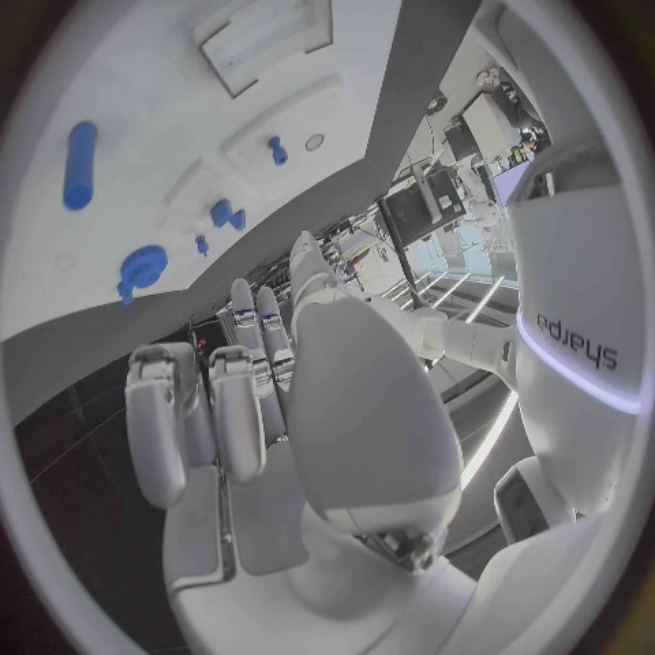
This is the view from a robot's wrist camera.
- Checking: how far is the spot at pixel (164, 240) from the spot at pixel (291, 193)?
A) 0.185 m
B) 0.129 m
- A) 0.185 m
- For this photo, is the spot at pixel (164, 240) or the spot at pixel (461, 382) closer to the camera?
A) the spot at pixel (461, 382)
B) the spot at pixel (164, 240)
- B) the spot at pixel (164, 240)
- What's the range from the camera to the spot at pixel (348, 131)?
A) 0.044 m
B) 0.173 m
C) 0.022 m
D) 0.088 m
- B) 0.173 m
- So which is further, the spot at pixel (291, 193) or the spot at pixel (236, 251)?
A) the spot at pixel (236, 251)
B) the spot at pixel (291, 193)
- A) the spot at pixel (236, 251)
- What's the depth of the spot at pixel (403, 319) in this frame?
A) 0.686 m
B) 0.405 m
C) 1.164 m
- B) 0.405 m
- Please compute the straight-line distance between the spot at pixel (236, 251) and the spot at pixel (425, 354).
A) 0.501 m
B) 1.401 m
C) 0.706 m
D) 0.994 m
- A) 0.501 m
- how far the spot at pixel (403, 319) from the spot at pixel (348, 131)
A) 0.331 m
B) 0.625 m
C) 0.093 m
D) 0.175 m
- A) 0.331 m
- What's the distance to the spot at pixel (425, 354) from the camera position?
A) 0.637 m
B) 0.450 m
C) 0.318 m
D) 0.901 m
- B) 0.450 m
